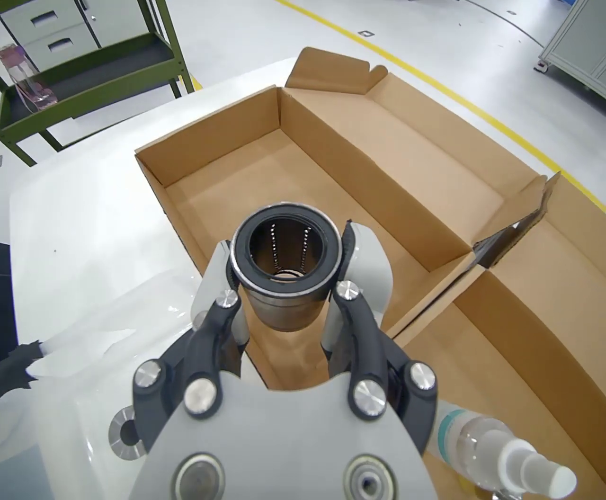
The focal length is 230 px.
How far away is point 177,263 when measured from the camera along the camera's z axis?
0.271 m

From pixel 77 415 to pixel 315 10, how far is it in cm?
291.2

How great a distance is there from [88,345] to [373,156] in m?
0.375

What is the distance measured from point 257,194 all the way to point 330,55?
22.9cm

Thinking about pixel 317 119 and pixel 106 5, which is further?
pixel 106 5

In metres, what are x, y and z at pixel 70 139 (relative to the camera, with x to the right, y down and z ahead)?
(-1.313, -0.585, 1.233)

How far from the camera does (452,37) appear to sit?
174.7 cm

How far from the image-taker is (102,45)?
3.821 feet

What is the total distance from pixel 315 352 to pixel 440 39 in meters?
2.596

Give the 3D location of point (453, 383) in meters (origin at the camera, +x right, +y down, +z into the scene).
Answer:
(0.153, 0.139, 0.206)

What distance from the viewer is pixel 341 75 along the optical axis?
1.155 feet

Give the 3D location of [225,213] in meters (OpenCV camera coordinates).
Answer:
(-0.091, -0.034, 0.293)

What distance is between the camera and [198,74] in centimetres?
151.3

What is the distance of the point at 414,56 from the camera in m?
1.584

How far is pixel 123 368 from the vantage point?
22.2 centimetres

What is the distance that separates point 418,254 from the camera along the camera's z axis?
0.254 m

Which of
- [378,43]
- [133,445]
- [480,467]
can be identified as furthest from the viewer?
[378,43]

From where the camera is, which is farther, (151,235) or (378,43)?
(378,43)

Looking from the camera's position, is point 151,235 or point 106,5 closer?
point 151,235

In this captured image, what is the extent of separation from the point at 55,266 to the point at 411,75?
1.990m

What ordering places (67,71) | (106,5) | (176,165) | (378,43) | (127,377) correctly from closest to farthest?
(127,377)
(176,165)
(67,71)
(106,5)
(378,43)

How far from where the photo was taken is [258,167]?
0.326 m

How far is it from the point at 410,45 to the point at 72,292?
7.929ft
